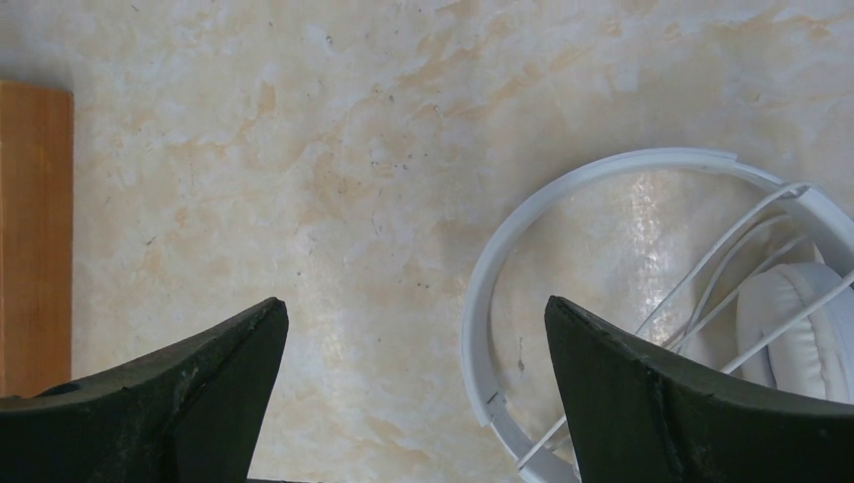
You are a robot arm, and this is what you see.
Laterally, the headphones lies away from the gripper tips by 15.0 centimeters right.
Centering the tool tip on the ear cup calls for a sideways translation of 14.7 centimeters right.
To be level with the headphones, the gripper must still advance 1.3 centimeters.
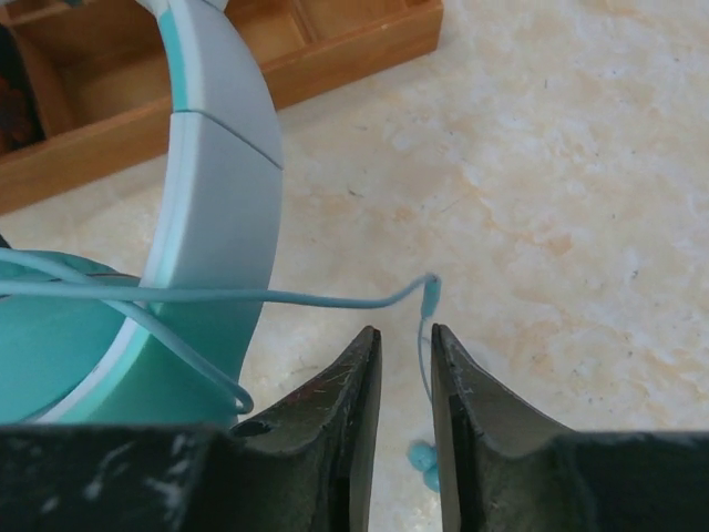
Laterally, the headphones lies away from the gripper tips by 4.7 centimeters left.
